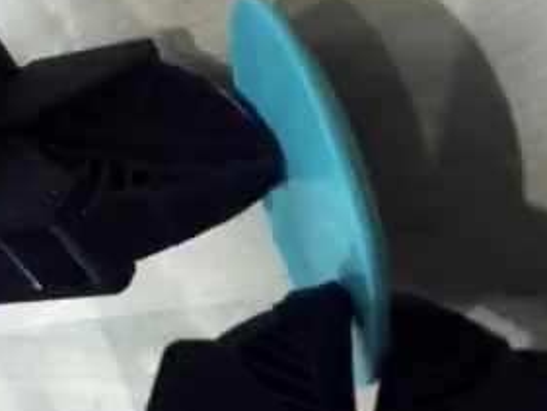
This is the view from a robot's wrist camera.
* **point-to-point distance the plate at [314, 186]–pixel [474, 337]:** 7.4 cm
* **sensor-to-plate at [314, 186] distance:** 21.1 cm
* **estimated depth of pixel [30, 78]:** 26.7 cm
* **distance camera to pixel [178, 139]:** 23.0 cm
* **pixel [287, 277] z-depth:** 28.0 cm
* **farther from viewpoint pixel [302, 26] vs pixel [481, 88]:** Pixel [302, 26]
